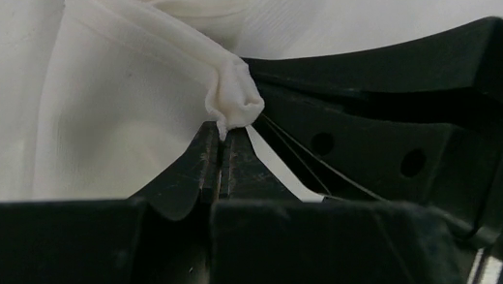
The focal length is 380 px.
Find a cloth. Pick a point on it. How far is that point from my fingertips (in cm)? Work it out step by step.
Where the fingertips would meet: at (224, 129), depth ≈ 14.9 cm
Cloth: at (143, 68), depth ≈ 14.9 cm
Ahead = object depth - fingertip depth = 14.9 - 14.9 = 0.0 cm
Right of the fingertips ≈ -3.2 cm
Down from the fingertips ≈ -2.4 cm
Straight-line distance = √(ahead² + right² + down²) = √(0.0² + (-3.2)² + (-2.4)²) = 4.0 cm
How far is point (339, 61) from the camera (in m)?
0.129
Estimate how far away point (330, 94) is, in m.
0.125
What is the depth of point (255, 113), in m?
0.136
